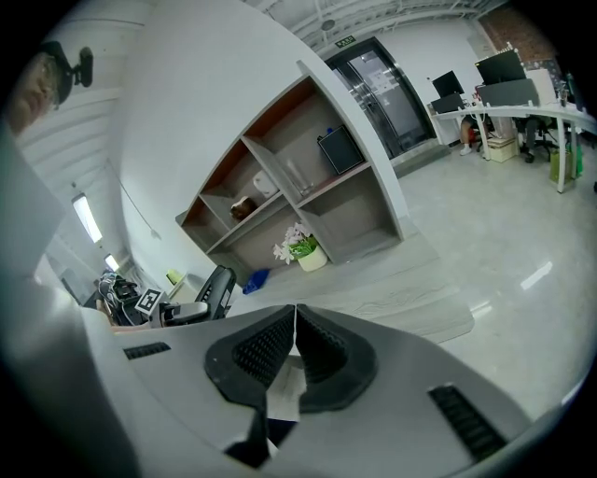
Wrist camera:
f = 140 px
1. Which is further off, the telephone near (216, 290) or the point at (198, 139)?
The point at (198, 139)
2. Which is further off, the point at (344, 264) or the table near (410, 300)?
The point at (344, 264)
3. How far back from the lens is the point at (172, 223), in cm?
About 97.0 centimetres
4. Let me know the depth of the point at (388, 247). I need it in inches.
About 16.9 inches
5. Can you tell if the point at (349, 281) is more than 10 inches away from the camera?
Yes
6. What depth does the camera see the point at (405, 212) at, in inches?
About 19.3 inches
